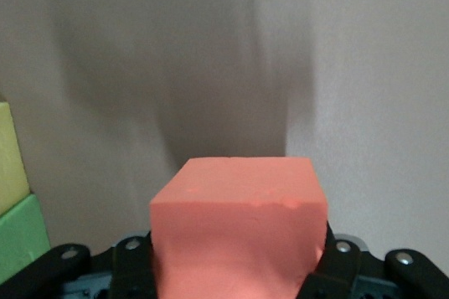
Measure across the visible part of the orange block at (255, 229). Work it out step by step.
Real size ≈ 6.0 cm
Opposite edges: (152, 229), (325, 229)
Size in pixels = 325 - 152 = 173 px
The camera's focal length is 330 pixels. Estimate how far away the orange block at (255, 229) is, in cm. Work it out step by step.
Distance = focal length · real size / size in pixels = 330 · 6.0 / 173 = 11.4 cm
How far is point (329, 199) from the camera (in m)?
0.213
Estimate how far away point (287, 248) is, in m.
0.112
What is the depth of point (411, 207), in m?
0.217
